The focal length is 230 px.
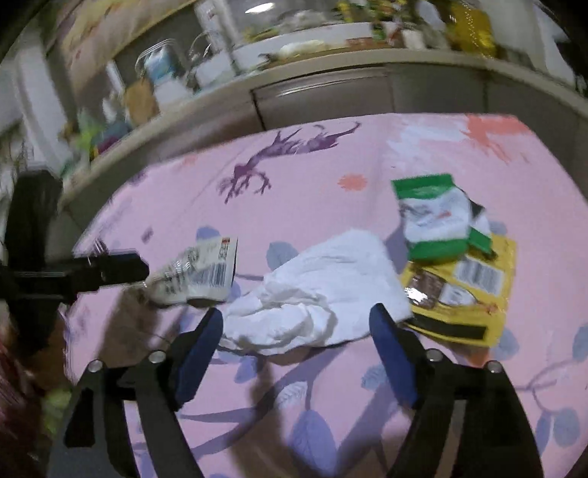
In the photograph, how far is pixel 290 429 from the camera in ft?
0.330

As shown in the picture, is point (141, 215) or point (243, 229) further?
point (141, 215)

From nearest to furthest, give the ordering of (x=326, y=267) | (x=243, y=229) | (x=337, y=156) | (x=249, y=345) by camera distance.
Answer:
(x=249, y=345) < (x=326, y=267) < (x=243, y=229) < (x=337, y=156)

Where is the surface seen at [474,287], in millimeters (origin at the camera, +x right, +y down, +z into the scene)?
(118, 30, 116)

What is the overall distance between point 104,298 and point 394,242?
367mm

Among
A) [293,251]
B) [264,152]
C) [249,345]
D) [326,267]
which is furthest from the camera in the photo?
[264,152]

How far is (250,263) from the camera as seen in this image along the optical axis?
0.197m

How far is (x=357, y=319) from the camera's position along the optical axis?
0.132 m

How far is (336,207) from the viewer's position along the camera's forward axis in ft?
0.691

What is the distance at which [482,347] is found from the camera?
91 millimetres

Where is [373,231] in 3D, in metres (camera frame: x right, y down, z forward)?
(0.063, -0.007, 0.178)

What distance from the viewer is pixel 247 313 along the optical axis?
0.156m

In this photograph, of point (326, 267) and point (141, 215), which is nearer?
point (326, 267)

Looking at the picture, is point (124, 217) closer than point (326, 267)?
No

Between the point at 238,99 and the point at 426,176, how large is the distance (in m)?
0.577

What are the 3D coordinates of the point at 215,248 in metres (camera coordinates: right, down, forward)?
(-0.080, 0.009, 0.227)

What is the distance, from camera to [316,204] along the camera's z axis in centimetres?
22.3

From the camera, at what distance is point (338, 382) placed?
0.368 ft

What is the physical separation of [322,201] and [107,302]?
1.016 feet

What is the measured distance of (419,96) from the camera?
1.707 feet

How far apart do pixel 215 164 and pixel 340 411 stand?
418mm

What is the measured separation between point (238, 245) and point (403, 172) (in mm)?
185

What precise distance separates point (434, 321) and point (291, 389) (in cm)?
9.4
